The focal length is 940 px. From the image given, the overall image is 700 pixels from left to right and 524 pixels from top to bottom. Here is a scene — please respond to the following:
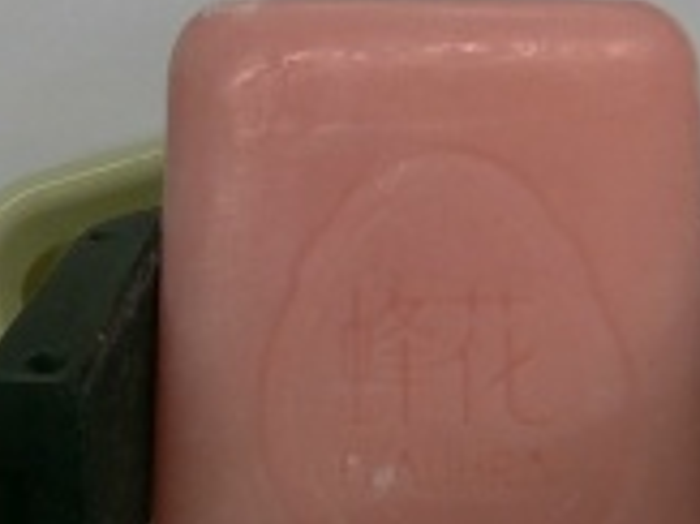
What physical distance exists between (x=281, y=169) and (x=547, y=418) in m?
0.029

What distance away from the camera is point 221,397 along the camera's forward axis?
0.075 m

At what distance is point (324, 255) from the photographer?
0.075 metres

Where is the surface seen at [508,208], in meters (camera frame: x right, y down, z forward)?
(0.013, -0.004, 0.076)

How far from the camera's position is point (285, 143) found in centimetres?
7.6

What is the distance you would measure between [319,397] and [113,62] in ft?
0.567

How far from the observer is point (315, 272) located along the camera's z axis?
2.93 inches

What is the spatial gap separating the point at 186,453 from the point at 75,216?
0.111m

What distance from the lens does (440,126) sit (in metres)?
0.076

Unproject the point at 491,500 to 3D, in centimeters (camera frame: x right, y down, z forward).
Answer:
(1.1, 1.8, 7.3)

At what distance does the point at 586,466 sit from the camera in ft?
0.243

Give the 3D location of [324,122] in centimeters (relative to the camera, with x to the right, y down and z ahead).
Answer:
(-0.2, -1.1, 7.6)

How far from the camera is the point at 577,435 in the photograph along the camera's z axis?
0.074 metres

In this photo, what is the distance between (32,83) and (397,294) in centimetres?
17.5

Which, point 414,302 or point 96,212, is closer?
point 414,302

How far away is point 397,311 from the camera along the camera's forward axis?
2.91 inches

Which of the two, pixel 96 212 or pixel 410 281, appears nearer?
pixel 410 281

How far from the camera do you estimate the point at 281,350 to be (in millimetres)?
74
